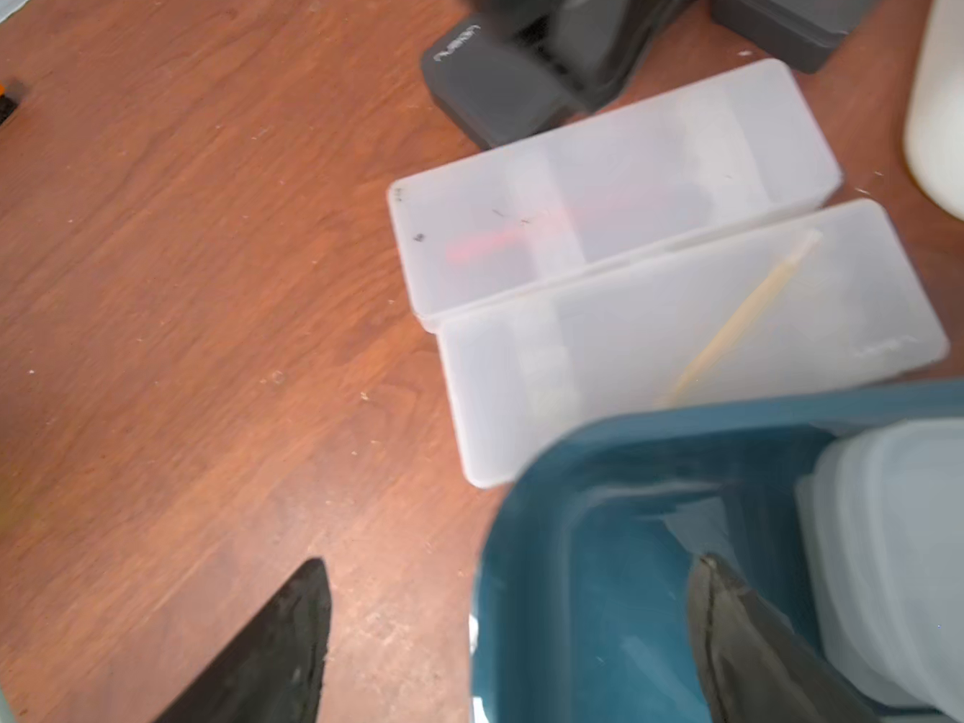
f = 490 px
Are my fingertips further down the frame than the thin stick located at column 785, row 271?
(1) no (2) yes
2
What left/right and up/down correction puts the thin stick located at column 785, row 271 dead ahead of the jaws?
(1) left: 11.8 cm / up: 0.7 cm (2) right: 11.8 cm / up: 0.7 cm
2
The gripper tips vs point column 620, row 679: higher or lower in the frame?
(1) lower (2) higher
2
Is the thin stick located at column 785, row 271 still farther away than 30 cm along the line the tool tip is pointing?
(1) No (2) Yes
1
